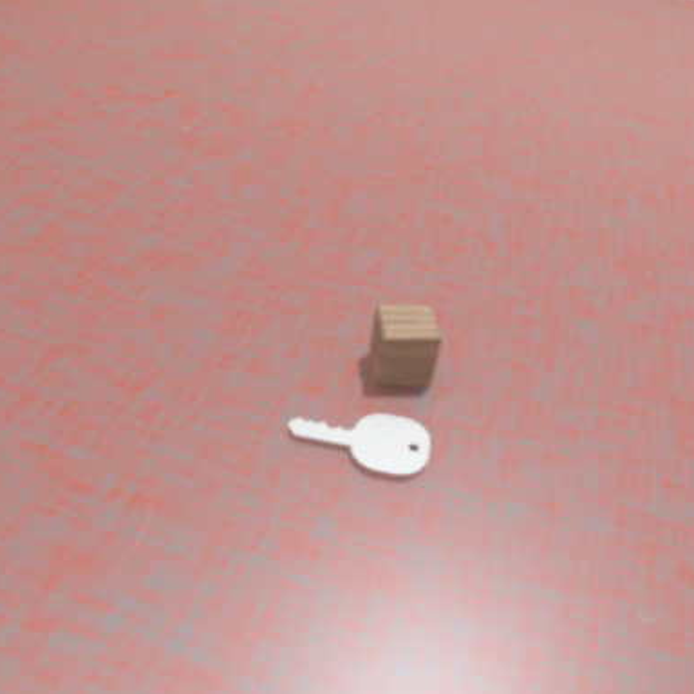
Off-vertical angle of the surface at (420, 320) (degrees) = 90
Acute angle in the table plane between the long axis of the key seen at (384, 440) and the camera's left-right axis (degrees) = 11
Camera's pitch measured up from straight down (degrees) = 51
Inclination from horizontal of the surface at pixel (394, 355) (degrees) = 90
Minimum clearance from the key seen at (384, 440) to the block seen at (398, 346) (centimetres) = 1.8
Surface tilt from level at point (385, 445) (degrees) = 0
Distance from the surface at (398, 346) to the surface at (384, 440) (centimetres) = 3.6
